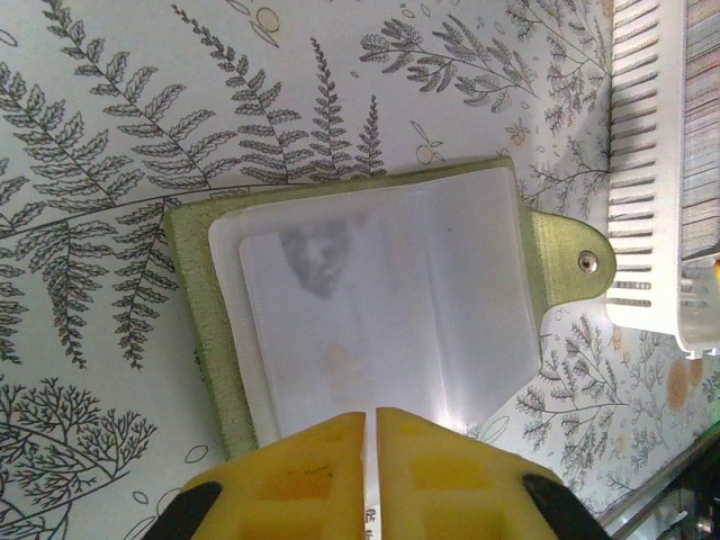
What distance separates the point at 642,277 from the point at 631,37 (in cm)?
14.2

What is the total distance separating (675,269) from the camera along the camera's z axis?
0.220 m

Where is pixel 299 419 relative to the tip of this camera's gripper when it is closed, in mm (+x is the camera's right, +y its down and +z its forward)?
(-21, 10, 38)

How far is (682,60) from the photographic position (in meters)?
0.231

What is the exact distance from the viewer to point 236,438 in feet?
0.409

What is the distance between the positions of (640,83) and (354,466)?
276 mm

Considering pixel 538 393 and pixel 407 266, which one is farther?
pixel 538 393

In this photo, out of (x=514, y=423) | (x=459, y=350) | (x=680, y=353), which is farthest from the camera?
(x=680, y=353)

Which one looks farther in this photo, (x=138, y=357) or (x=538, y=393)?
(x=538, y=393)

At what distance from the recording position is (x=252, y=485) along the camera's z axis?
6.4 cm

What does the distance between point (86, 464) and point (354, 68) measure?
0.144m

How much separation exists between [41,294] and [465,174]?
140 mm

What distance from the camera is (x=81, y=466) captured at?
0.106 metres

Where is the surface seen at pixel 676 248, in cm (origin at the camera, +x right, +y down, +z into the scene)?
(15.9, -1.2, 22.0)

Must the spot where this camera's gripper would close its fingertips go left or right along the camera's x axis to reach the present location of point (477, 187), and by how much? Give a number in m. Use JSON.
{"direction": "right", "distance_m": 0.043}

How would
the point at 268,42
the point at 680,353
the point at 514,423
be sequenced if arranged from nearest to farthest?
the point at 268,42 → the point at 514,423 → the point at 680,353

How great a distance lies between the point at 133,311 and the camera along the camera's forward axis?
113 millimetres

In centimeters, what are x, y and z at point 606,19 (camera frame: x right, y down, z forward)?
(14.7, -15.1, 26.1)

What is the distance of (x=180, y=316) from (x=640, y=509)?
326mm

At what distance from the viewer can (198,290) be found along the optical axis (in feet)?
0.396

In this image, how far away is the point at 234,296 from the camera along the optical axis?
0.125m

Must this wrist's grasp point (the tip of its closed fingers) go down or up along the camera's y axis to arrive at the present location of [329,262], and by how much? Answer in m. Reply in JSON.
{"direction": "up", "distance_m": 0.037}

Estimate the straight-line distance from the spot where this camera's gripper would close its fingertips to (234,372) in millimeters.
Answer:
50

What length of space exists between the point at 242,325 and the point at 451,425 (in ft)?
0.294

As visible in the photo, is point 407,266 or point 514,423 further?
point 514,423

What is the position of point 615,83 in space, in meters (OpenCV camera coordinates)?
(0.152, -0.112, 0.261)

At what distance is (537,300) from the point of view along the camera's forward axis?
0.684 feet
